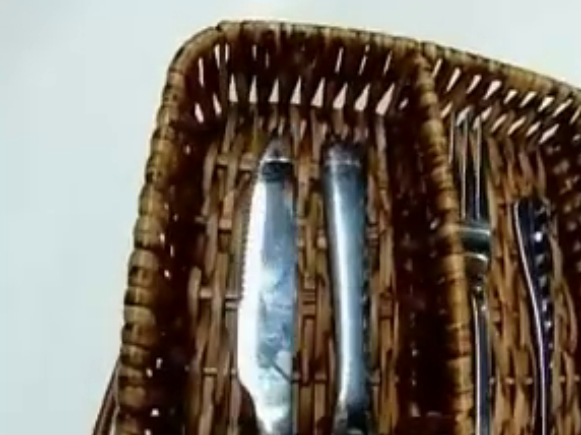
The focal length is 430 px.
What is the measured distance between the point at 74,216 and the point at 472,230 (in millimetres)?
163

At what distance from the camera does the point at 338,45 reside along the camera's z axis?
15.2 centimetres

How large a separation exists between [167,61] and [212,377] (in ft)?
0.515

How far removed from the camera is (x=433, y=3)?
9.97 inches

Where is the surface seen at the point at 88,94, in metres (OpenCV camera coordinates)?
(-0.099, -0.067, 0.194)

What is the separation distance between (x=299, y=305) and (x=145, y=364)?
0.219 ft

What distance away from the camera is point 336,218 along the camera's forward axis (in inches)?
6.43

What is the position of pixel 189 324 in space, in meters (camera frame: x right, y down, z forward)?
(-0.034, 0.036, 0.140)

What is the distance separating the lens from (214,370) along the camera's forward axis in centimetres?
13.5

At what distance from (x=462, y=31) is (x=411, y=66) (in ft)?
0.409

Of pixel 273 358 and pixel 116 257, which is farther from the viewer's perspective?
pixel 116 257

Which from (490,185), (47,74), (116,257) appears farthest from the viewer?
(47,74)

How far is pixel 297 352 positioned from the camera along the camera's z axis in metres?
0.142

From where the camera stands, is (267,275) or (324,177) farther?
(324,177)

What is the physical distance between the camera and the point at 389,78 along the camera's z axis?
0.535ft

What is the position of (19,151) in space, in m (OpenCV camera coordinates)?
(-0.129, -0.039, 0.178)

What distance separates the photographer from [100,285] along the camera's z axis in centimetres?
15.2

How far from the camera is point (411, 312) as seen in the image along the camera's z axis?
5.58 inches

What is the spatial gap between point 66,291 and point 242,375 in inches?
3.08

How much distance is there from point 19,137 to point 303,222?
0.147m

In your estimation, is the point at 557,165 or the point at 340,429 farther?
the point at 557,165

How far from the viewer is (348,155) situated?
17.7cm

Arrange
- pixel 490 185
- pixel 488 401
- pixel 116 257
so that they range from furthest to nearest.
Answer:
pixel 490 185
pixel 116 257
pixel 488 401
